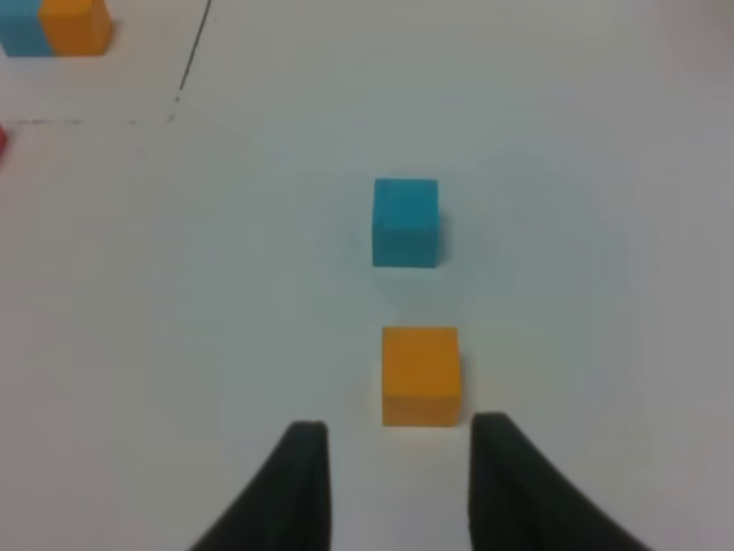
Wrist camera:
[request] Tell me the distance from the camera to the cyan-blue cube near x=406, y=223. Tell me briefly.
[reply] It's about 16.1 inches away.
[request] Does the orange cube near x=420, y=374 appear deeper in the image than the template near x=56, y=25? (yes/no)
[reply] No.
[request] Depth to the spot at pixel x=688, y=511, please. Tell me briefly.
[reply] Approximately 13.8 inches.
[request] Verify: the spot at pixel x=712, y=313 has smaller depth from the camera than the spot at pixel x=613, y=160. (yes/no)
[reply] Yes.
[request] Is the spot at pixel x=88, y=147 further away from the camera than the spot at pixel x=31, y=387? (yes/no)
[reply] Yes.
[request] Which is nearer to us in this shot, the spot at pixel x=533, y=466 or the spot at pixel x=344, y=348? Tell me briefly.
[reply] The spot at pixel x=533, y=466 is the nearer one.
[request] Let me check the distance from the orange cube near x=420, y=374 to the template near x=56, y=25. Tell me briefly.
[reply] Just about 16.2 inches.
